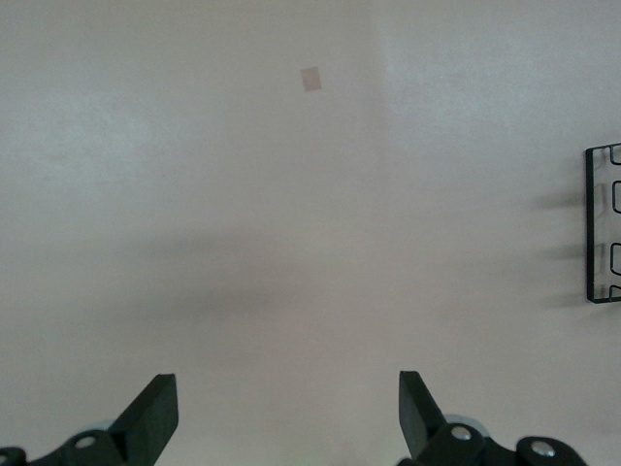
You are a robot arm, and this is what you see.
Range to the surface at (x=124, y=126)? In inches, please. 21.0 in
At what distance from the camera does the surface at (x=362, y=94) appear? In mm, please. 511 mm
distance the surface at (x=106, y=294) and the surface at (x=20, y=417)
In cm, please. 28.3 cm
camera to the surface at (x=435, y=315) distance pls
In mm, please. 570 mm
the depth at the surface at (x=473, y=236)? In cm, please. 54.4 cm
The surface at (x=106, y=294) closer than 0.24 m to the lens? No
